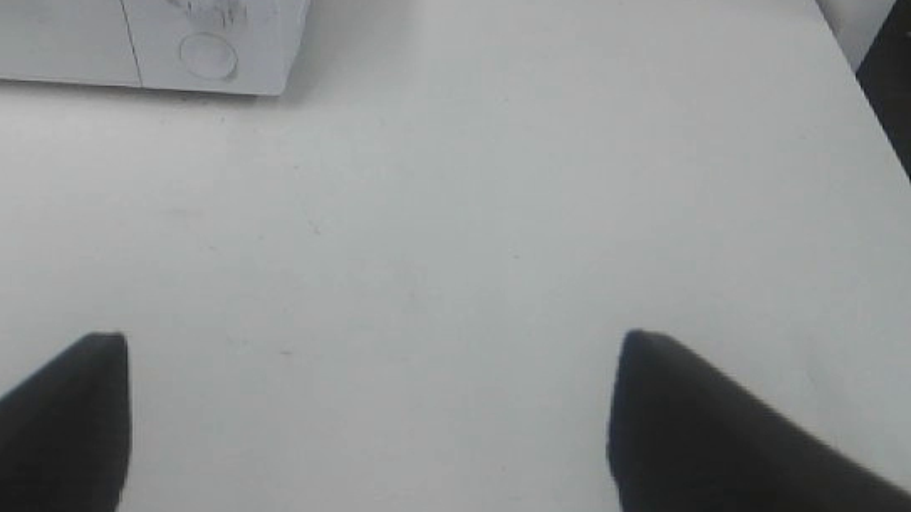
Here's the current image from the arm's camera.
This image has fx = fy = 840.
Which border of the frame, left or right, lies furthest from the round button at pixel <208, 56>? right
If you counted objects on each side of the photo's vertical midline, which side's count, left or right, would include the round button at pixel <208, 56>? left
